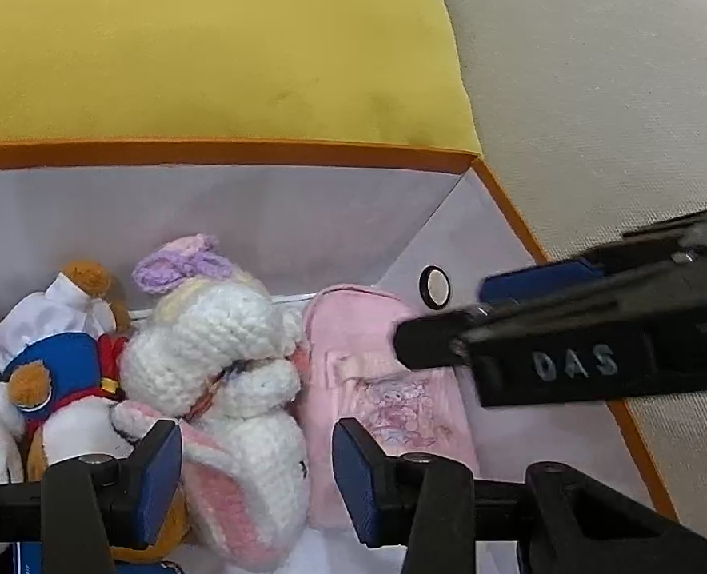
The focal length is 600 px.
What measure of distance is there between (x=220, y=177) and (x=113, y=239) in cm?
4.7

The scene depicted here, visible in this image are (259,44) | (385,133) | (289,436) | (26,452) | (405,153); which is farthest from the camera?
(385,133)

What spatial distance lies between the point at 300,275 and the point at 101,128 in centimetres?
12.2

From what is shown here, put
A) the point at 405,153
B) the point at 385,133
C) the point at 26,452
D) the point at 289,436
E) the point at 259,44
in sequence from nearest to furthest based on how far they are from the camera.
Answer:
the point at 26,452, the point at 289,436, the point at 405,153, the point at 259,44, the point at 385,133

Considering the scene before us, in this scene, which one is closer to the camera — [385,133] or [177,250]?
[177,250]

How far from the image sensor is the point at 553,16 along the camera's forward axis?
40.2 centimetres

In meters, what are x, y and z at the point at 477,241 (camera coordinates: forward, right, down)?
(0.286, 0.061, -0.022)

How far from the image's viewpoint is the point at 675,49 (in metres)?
0.353

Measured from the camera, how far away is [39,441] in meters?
0.170

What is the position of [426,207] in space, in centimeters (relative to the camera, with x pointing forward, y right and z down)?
(29.8, 3.7, -4.0)

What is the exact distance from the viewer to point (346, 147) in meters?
0.235

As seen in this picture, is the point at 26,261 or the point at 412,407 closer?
the point at 26,261

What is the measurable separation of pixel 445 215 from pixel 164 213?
0.474ft

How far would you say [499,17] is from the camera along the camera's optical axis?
0.427 meters

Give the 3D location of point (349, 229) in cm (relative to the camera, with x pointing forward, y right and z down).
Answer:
(28.5, -0.2, -2.7)

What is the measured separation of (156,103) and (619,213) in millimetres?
299

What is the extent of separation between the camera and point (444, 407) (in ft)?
0.872

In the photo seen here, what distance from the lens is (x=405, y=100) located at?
385 millimetres

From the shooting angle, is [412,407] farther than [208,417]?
Yes

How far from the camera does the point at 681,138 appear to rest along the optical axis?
0.350 m

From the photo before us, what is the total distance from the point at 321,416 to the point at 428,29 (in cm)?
28.9

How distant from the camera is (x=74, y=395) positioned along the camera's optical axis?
7.27 inches

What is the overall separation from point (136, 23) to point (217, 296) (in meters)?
0.157
